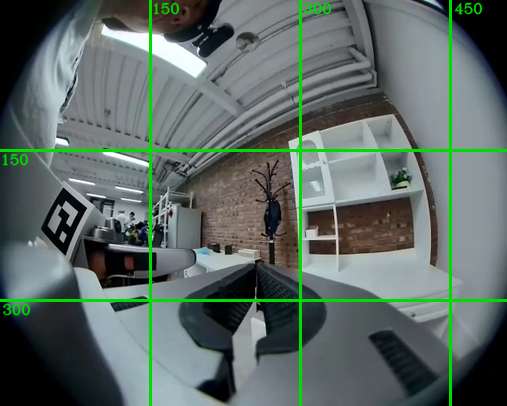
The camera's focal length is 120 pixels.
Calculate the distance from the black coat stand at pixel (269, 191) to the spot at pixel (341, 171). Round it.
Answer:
0.7 m
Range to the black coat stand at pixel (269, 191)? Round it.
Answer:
1.1 m
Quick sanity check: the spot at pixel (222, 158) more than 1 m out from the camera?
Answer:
yes
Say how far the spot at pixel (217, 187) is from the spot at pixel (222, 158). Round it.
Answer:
0.6 m
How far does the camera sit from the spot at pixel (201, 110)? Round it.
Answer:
1.6 m
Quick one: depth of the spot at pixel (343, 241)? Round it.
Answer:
0.9 m
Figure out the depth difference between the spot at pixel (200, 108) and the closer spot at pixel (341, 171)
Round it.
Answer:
0.6 m
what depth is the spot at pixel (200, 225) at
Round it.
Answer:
2.4 m
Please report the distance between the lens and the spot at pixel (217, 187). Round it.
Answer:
2.3 m
